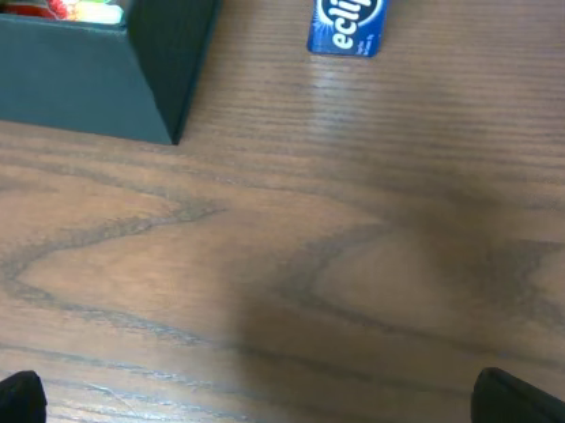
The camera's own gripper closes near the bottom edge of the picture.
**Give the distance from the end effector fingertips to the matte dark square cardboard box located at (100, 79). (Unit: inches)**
6.1 in

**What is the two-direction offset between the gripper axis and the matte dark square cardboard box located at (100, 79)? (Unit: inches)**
left by 2.6 in; up by 2.2 in

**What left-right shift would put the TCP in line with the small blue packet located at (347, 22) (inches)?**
right by 1.9 in

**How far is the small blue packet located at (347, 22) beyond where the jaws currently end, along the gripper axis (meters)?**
0.180 m

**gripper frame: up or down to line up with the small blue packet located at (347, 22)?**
up

